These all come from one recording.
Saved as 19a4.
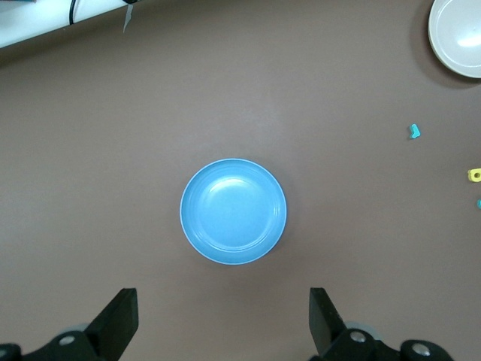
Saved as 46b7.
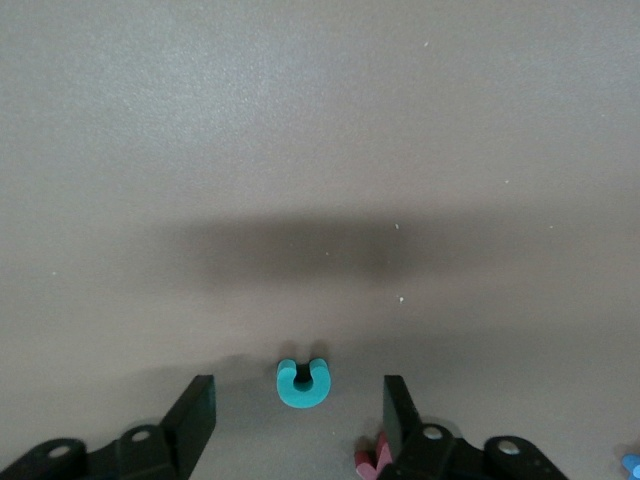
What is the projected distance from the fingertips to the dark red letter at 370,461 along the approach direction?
about 2.7 cm

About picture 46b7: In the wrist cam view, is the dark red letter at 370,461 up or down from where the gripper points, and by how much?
5.0 cm down

